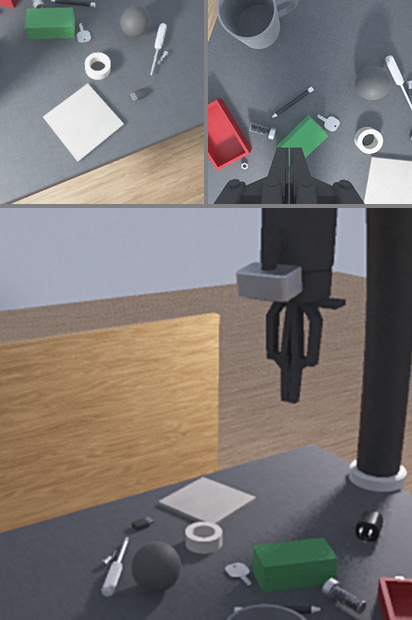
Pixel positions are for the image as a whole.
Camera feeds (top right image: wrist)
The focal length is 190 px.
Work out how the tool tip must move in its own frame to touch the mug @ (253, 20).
Left 6.9cm, up 15.2cm, forward 26.2cm.
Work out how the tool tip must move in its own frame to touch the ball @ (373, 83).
Right 14.1cm, up 3.6cm, forward 20.8cm.
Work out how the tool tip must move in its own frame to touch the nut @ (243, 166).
Left 9.6cm, down 14.3cm, forward 26.4cm.
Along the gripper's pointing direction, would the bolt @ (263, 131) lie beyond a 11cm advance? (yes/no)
Yes.
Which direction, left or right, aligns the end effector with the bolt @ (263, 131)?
Left.
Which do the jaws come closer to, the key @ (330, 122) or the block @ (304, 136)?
The block.
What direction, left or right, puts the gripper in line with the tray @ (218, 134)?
Left.
